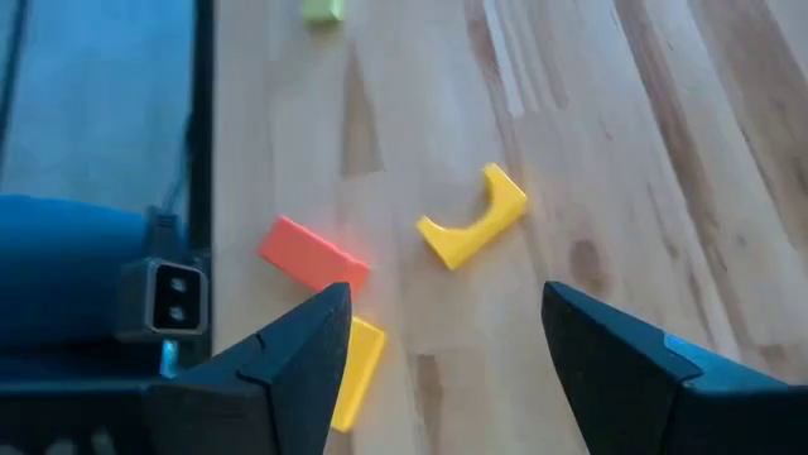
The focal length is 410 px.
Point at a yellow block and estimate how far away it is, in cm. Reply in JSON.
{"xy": [366, 341], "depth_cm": 24.2}
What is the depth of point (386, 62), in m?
0.312
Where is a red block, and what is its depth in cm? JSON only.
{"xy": [296, 250], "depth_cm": 24.9}
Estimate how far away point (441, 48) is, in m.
0.306
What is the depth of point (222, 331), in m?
0.277
